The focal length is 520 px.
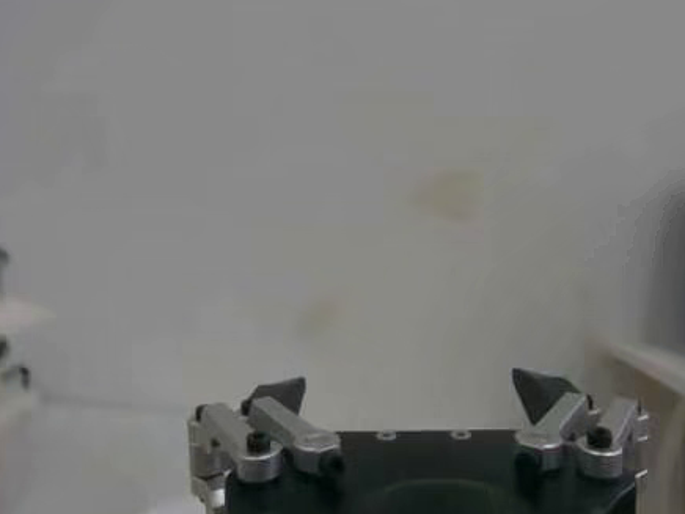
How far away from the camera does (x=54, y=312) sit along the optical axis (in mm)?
683

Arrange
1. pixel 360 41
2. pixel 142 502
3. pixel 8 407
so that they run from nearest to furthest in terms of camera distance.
1. pixel 8 407
2. pixel 142 502
3. pixel 360 41

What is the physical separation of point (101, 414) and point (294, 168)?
1.281ft

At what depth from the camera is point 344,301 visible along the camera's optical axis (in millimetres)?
691

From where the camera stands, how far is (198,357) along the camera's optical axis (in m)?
0.690

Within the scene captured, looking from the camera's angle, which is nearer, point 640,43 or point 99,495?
point 99,495

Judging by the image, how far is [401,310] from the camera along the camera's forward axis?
27.28 inches

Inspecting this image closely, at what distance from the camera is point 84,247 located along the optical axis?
0.683m

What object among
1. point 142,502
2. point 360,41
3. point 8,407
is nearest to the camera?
point 8,407

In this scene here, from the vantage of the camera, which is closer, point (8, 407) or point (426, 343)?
point (8, 407)

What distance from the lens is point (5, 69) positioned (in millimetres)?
674

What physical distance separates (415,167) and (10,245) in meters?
0.524

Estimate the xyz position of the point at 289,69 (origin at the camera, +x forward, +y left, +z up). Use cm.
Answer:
(67.2, 6.6, 23.8)

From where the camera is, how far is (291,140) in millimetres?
677

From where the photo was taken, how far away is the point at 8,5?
2.201ft

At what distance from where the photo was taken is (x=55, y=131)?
67.7 centimetres

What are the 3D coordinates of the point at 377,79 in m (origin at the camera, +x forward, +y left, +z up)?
(0.674, -0.047, 0.230)

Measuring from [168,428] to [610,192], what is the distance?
65.5 centimetres

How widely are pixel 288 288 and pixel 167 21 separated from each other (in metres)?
0.368

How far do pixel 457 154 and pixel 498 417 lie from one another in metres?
0.366

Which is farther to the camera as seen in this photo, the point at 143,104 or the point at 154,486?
the point at 143,104

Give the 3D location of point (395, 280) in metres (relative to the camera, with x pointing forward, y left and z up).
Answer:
(0.690, -0.072, -0.032)

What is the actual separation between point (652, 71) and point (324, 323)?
56.8 cm
